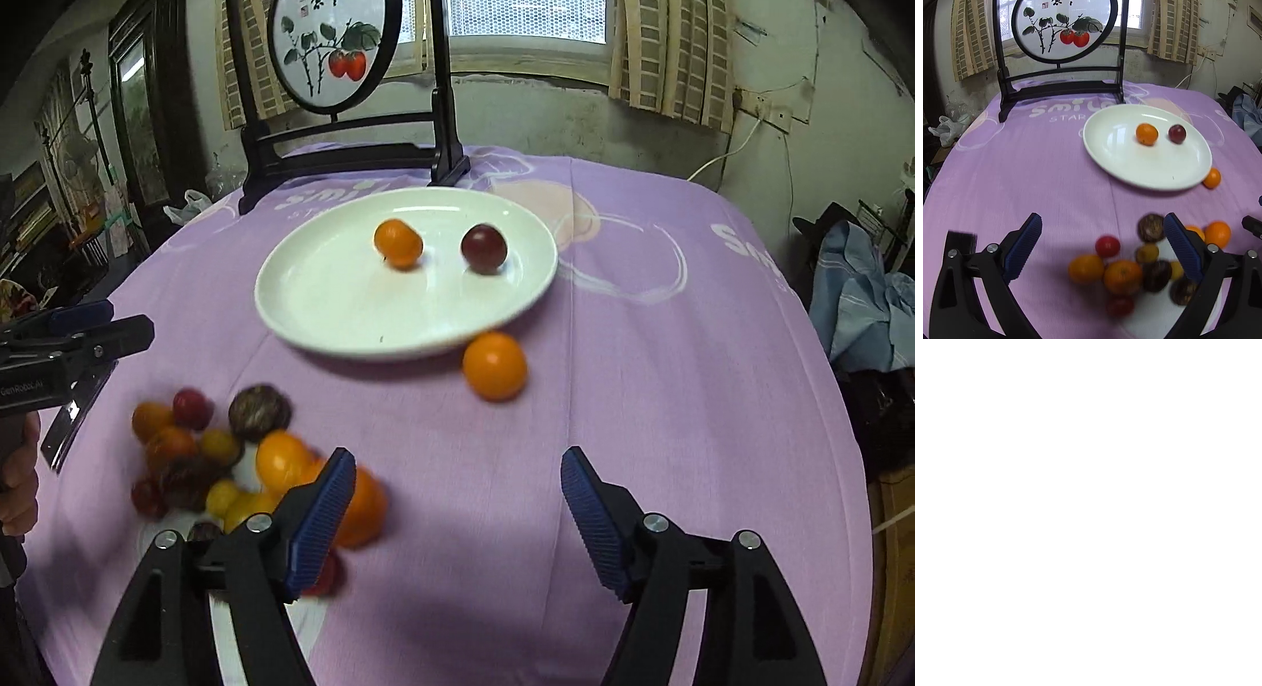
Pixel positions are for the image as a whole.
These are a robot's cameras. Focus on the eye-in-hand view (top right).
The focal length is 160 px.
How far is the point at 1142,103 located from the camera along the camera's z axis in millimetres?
420

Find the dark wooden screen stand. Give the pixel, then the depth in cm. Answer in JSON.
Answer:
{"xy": [1063, 86], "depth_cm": 41.5}

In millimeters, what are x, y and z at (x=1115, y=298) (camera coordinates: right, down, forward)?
(22, 136, 127)

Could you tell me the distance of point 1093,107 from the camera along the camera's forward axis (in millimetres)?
402

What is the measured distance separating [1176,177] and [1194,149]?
0.103m

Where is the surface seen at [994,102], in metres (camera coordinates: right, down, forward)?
(-0.362, -0.242, 0.468)

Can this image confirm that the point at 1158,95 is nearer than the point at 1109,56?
Yes

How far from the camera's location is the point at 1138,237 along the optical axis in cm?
18.9

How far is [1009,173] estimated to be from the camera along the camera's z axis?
0.261 meters

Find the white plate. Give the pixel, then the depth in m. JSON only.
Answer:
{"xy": [1122, 162], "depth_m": 0.272}

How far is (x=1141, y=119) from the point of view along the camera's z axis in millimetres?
355

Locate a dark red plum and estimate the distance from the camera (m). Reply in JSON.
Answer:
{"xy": [1177, 133], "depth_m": 0.293}

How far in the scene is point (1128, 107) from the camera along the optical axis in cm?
36.2

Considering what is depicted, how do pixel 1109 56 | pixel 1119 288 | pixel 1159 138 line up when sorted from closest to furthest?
pixel 1119 288
pixel 1159 138
pixel 1109 56

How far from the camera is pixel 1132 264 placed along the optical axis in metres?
0.146

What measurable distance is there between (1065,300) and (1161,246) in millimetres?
138

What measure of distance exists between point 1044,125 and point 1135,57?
88.1 cm

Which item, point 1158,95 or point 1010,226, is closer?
point 1010,226

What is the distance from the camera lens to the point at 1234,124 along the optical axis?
0.380 meters

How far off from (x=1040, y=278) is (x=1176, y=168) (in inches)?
10.78
